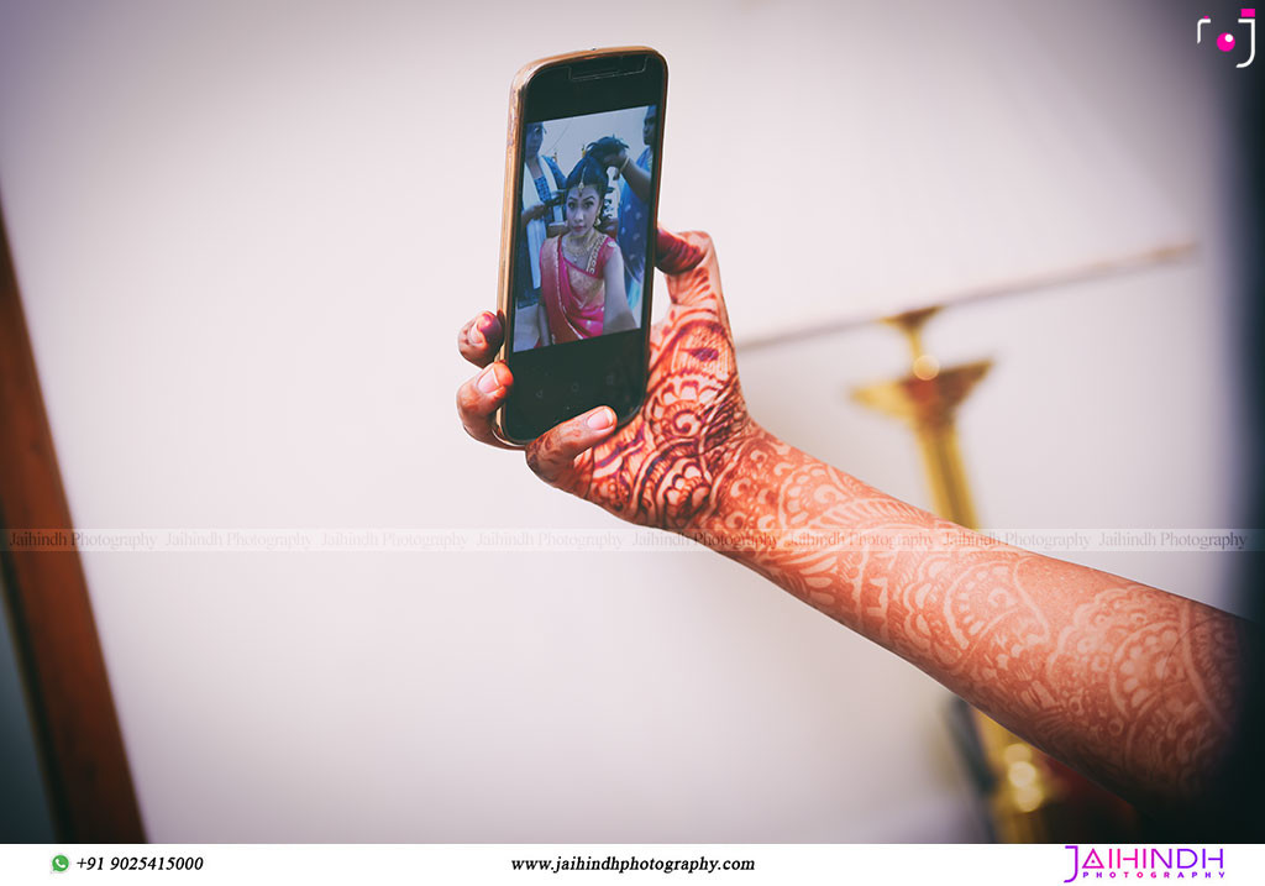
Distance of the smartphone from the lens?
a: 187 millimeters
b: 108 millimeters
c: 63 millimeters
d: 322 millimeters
d
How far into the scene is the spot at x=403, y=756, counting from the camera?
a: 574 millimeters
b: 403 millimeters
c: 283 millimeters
b
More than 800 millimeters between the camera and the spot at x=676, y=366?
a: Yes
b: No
b
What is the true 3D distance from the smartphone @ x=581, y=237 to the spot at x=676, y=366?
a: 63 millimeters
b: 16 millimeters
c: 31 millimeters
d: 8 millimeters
a
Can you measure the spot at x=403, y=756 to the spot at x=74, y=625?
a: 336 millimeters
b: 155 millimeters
b
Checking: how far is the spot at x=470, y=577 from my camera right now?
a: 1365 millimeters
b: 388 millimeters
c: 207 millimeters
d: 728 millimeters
b
